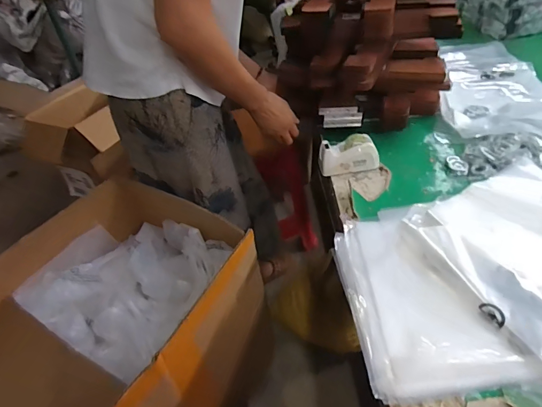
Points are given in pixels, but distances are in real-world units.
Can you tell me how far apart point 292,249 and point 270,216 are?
26.1cm

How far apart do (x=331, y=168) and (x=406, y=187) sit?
5.79 inches

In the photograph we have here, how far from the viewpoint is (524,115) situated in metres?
0.845

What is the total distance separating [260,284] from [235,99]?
1.166 ft

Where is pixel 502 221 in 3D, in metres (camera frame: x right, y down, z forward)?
(0.353, 0.027, 0.574)

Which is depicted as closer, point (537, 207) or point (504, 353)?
point (504, 353)

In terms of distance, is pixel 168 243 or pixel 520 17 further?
pixel 520 17

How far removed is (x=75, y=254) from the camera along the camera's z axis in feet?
2.570

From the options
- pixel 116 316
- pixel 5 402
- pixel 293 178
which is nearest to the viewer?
pixel 116 316

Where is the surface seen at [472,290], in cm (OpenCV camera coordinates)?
(27.3, 11.7, 50.8)

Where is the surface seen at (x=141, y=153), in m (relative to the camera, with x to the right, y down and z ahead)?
(-0.260, -0.099, 0.755)

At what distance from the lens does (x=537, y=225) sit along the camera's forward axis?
1.840 feet

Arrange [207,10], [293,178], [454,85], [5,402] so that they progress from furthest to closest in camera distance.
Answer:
[293,178]
[454,85]
[5,402]
[207,10]

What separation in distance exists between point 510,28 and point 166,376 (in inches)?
52.79

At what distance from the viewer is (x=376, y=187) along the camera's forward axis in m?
0.720

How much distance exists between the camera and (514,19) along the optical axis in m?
1.144

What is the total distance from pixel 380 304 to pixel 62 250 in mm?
623

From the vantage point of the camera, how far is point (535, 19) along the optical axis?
1146mm

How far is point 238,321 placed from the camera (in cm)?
67.8

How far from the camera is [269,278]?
136.3 cm

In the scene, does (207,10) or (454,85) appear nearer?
(207,10)

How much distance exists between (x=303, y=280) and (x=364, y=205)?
548mm

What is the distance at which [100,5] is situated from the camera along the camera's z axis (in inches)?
22.91
